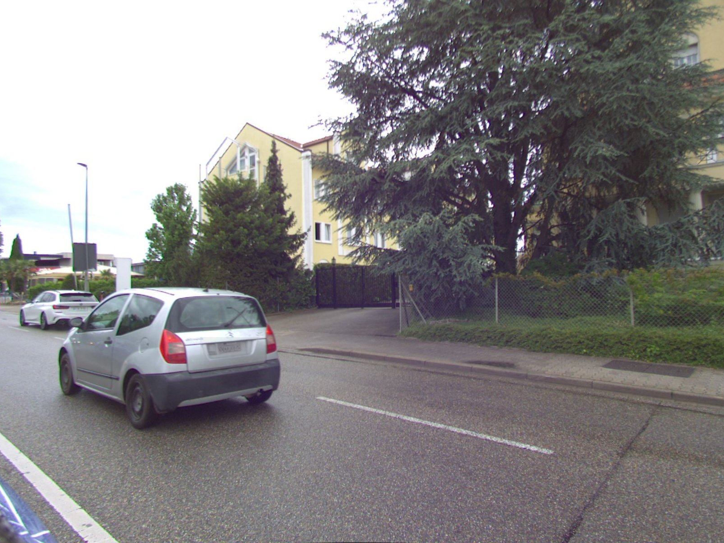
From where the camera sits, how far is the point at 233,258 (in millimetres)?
17755

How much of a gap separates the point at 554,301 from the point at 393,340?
4.32 m

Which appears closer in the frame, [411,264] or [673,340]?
[673,340]

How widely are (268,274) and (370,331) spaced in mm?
7489

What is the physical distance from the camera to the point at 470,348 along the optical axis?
10177mm

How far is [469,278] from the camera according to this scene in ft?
34.6

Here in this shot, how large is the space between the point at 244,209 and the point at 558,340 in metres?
13.6

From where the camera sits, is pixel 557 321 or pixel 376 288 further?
pixel 376 288

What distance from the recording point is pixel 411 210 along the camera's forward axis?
12.1 metres

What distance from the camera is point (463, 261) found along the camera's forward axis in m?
10.8

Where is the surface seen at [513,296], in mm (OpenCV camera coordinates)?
(5089, 816, 15172)

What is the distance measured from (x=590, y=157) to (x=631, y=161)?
2.51 m

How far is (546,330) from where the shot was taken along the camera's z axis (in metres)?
9.45

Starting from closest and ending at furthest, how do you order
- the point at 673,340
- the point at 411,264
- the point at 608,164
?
the point at 673,340 < the point at 608,164 < the point at 411,264

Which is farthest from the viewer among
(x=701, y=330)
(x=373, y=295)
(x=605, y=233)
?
(x=373, y=295)

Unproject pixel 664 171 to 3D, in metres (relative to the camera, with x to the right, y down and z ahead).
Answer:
(7.50, -2.41, 11.20)

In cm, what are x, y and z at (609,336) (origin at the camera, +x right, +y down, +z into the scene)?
(472, 121, 863)

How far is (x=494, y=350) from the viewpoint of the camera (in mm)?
10082

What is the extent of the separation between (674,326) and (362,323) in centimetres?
886

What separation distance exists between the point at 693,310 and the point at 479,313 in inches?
218

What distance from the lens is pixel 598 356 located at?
8676 millimetres

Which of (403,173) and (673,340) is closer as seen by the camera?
(673,340)

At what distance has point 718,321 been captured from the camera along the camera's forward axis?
29.1 feet
